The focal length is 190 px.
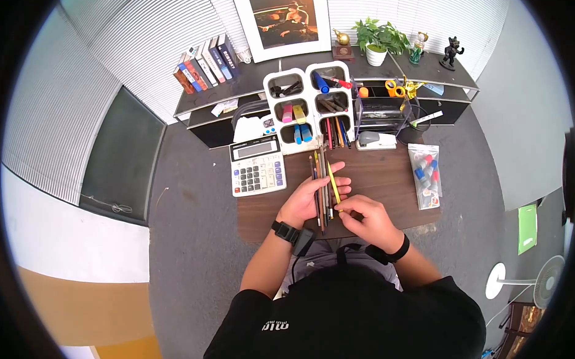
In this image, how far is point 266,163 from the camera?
20.98 inches

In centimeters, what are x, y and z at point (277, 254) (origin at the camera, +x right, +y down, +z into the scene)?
(-2.3, 17.1, 40.9)

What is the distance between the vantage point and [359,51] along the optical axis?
3.000 feet

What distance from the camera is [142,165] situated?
1.489 m

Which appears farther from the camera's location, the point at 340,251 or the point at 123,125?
the point at 123,125

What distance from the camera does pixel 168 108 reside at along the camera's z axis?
154.0 centimetres

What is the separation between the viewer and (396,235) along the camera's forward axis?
0.341m

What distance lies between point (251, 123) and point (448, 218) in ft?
4.698

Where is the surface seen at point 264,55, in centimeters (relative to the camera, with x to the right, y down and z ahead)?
(-14.5, -77.9, 100.1)

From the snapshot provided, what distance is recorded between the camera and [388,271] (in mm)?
517

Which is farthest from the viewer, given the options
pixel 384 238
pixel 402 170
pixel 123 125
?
pixel 123 125

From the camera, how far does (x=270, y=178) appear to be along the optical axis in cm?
51.9

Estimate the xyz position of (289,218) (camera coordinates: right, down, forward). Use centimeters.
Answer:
(0.5, 9.2, 44.4)

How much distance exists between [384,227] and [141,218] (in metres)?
1.927

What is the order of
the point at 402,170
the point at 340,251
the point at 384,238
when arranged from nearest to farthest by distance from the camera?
the point at 384,238 → the point at 402,170 → the point at 340,251

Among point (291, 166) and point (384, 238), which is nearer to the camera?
point (384, 238)

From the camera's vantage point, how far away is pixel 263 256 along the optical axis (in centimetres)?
40.4

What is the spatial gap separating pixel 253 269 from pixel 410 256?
353 millimetres

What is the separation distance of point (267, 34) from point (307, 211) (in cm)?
104.2

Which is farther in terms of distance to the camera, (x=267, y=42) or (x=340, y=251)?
(x=267, y=42)

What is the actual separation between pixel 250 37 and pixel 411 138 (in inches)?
40.40

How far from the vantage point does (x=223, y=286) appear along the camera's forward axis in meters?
1.118

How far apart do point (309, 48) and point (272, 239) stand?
3.615ft
